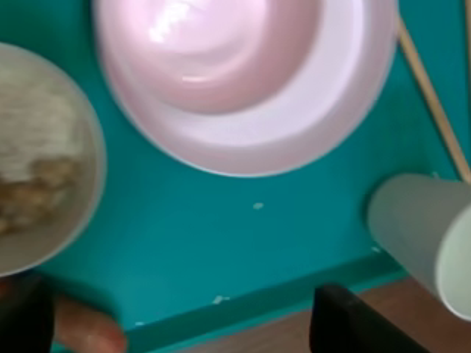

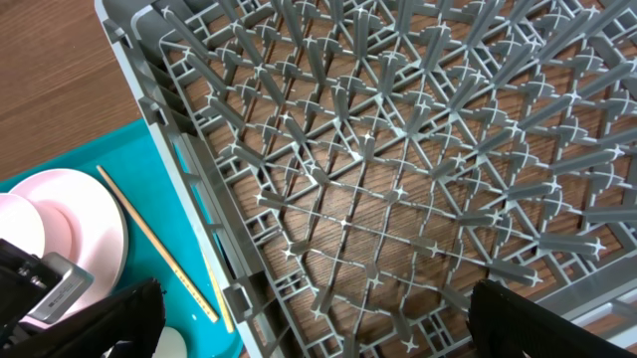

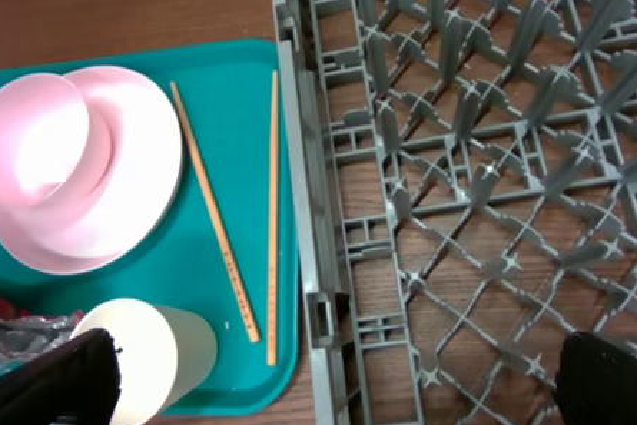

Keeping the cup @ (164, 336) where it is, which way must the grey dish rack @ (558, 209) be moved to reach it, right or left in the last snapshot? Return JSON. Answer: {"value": "left"}
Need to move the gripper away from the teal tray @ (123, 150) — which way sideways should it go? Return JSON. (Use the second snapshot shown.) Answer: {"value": "right"}
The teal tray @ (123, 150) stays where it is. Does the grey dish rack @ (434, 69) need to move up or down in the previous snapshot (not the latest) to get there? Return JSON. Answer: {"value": "down"}
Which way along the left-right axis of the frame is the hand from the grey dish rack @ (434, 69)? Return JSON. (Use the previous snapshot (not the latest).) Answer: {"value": "left"}
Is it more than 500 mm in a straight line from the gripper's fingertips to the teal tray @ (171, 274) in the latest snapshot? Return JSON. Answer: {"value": false}
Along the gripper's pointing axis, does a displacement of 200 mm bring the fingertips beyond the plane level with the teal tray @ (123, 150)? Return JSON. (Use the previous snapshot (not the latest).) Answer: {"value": false}
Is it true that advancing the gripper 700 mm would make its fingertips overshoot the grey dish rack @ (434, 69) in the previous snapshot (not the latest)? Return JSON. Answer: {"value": true}
